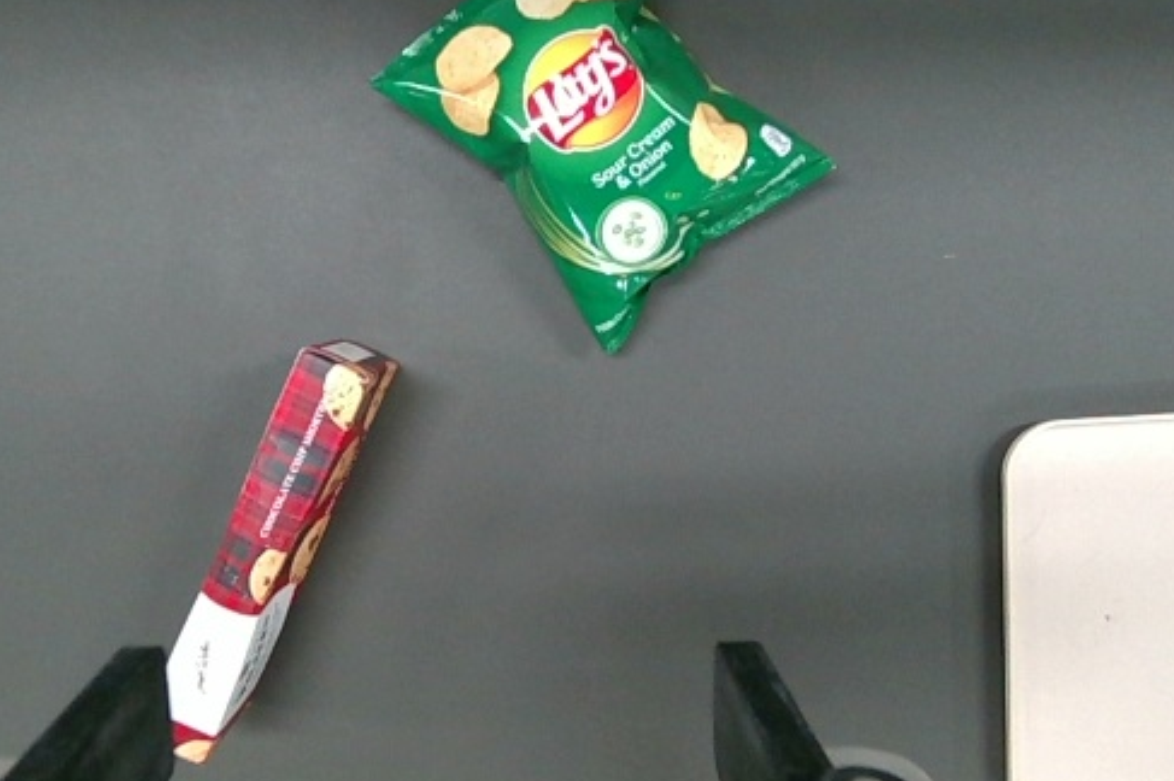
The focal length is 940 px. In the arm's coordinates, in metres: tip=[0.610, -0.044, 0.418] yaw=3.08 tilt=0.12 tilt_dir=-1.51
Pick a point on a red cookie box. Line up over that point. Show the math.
Red cookie box: at (285, 533)
Where the gripper would land: (491, 402)
Error right in the image ≈ -0.108 m
Error up in the image ≈ -0.060 m
Image right, in the arm's axes = (cos(yaw), sin(yaw)) = (cos(3.08), sin(3.08)) = (-0.998, 0.062)
Image up, in the arm's axes = (-sin(yaw), cos(yaw)) = (-0.062, -0.998)
Move = error right × image right + error up × image up = -0.108 × (-0.998, 0.062) + (-0.060) × (-0.062, -0.998) = (0.112, 0.053) m
Goal = tip + move = (0.610, -0.044) + (0.112, 0.053) = (0.722, 0.009) m
Distance to move = √(0.112² + 0.053²) = 0.124 m
Lined up to begin with (within 0.02 m)? 0.124 ≥ 0.02, so no
